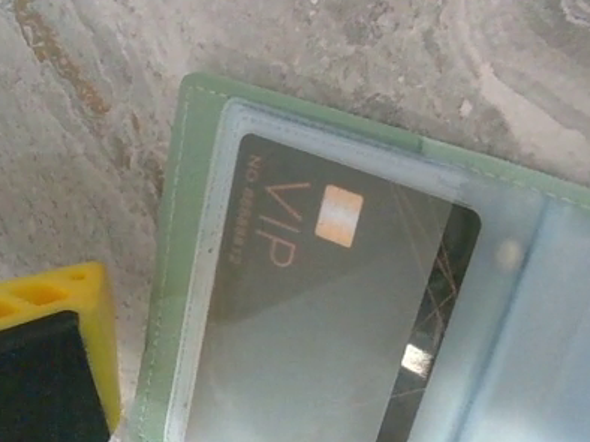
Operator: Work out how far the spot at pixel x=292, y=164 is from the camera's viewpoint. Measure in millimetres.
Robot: 135 mm
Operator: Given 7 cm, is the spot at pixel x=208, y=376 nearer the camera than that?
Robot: no
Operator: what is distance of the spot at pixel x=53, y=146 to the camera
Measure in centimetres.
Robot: 18 cm
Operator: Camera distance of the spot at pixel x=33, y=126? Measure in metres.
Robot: 0.18 m
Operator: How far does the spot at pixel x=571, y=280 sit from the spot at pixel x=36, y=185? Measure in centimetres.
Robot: 15 cm
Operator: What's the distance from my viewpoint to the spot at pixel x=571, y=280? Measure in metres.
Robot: 0.10 m
